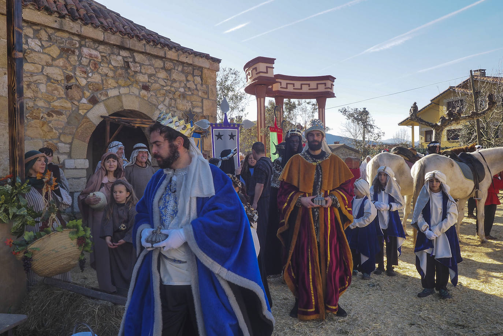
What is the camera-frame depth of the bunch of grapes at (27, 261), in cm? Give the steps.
Edges: (29, 251), (26, 272)
Real span parallel to the image plane ≈ 20.0 cm
Span in pixels = √((29 - 26)² + (272 - 251)²) = 21 px
Focal length ≈ 320 px
Distance = focal length × real span / span in pixels = 320 × 20.0 / 21 = 304.8 cm
